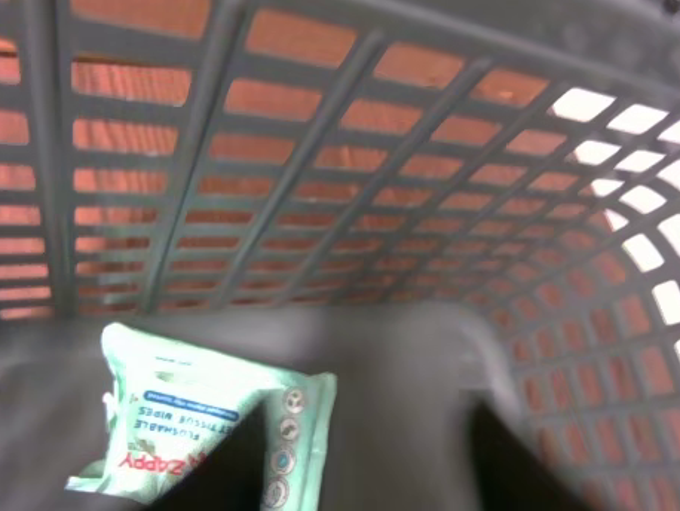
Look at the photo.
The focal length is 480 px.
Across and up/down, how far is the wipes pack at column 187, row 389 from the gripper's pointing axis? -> Left 3.5 inches; down 3.9 inches
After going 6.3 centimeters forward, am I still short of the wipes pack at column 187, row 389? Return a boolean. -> True
